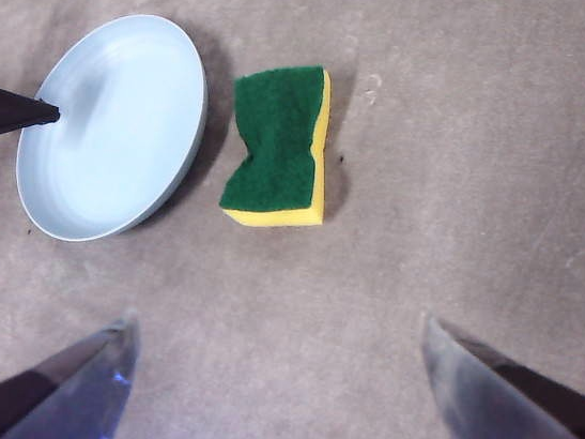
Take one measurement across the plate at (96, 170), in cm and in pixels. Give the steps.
Real size ≈ 19.8 cm
Edge pixels: (70, 240), (158, 17)
Size in pixels = √((158 - 70)² + (240 - 17)²) = 240 px
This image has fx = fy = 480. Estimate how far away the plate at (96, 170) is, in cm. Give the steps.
Depth = focal length × real size / size in pixels = 480 × 19.8 / 240 = 39.6 cm
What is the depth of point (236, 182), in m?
0.318
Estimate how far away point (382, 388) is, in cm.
9.0
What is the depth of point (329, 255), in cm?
31.2
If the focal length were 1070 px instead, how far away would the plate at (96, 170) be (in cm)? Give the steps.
Depth = focal length × real size / size in pixels = 1070 × 19.8 / 240 = 88.3 cm
